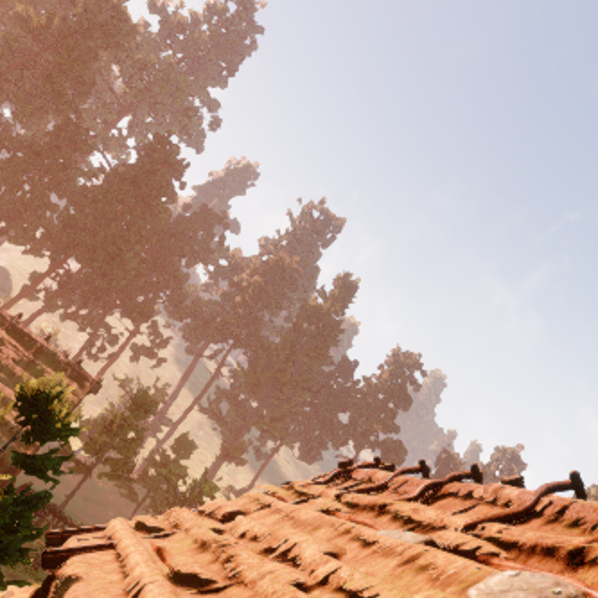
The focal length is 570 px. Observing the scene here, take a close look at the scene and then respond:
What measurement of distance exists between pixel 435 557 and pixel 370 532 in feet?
5.33

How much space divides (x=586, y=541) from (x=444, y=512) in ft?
9.82

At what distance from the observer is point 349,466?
46.8ft

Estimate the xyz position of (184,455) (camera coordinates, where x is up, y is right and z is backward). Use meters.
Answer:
(-12.88, -9.14, -49.27)

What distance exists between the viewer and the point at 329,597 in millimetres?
6060

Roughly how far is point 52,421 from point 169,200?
5183 centimetres

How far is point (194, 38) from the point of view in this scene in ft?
251

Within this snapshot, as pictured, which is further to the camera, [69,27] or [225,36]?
[225,36]

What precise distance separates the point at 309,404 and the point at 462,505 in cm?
6028

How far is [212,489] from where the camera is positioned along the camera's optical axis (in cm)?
4243

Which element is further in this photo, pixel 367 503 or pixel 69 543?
pixel 69 543

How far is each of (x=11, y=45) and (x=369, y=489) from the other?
55.0m

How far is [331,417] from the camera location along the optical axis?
68128 mm

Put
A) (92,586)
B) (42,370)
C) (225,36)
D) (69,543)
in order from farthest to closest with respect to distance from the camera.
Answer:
(225,36), (42,370), (69,543), (92,586)

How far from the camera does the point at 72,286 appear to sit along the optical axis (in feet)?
189

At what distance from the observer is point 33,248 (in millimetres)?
57110

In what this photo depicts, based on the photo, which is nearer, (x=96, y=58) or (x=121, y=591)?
(x=121, y=591)

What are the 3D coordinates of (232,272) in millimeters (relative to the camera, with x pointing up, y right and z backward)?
(3522, -7987, -74825)

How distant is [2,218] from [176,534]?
4984cm

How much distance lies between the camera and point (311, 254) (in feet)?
261

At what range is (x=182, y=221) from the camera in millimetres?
66102

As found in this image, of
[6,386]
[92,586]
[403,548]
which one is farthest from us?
[6,386]

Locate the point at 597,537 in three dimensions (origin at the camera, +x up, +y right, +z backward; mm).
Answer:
(-2425, 3050, -5590)
